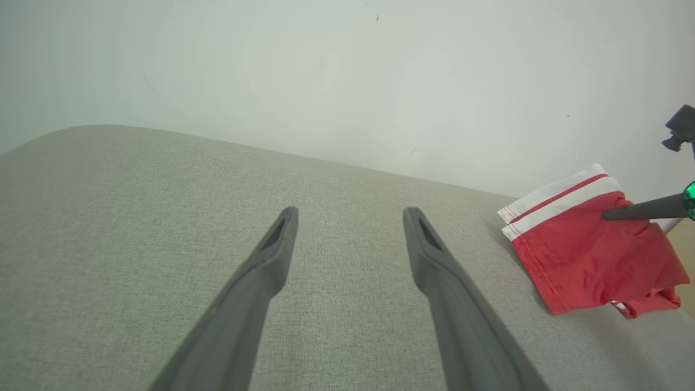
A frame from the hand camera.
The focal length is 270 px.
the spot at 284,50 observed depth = 0.49 m
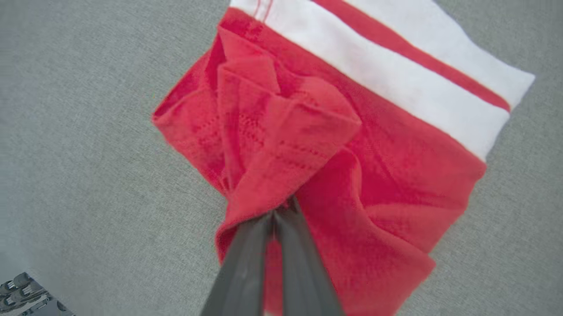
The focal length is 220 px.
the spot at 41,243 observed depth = 0.16 m
